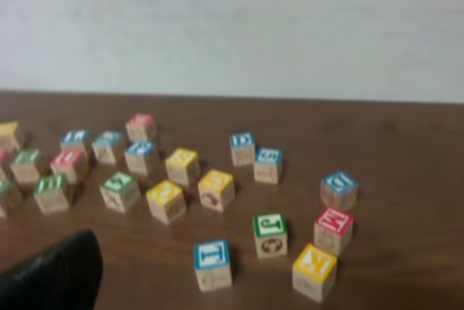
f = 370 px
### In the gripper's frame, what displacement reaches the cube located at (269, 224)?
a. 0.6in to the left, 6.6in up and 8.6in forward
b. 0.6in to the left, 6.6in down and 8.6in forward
b. 0.6in to the left, 6.6in down and 8.6in forward

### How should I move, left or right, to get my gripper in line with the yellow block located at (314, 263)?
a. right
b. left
a. right

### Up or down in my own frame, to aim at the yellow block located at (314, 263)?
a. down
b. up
a. down

